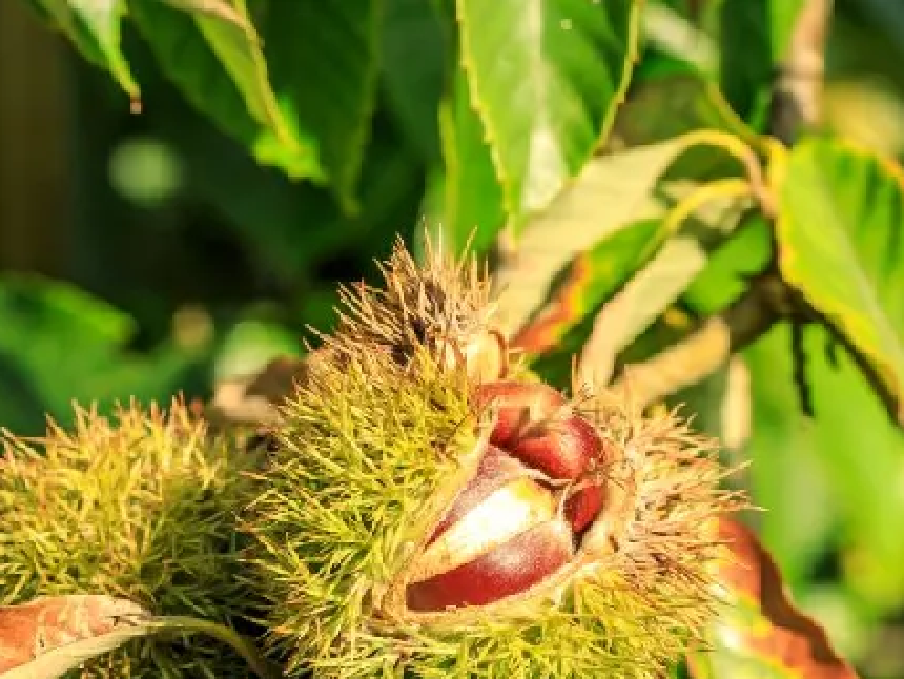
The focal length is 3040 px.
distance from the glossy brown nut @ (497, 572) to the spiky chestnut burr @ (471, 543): 0.5 cm
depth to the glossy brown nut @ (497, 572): 41.5 cm
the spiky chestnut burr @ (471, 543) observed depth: 41.4 cm
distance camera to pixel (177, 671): 43.0 cm
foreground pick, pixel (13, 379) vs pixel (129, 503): Pixel (129, 503)
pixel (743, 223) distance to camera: 50.6 cm
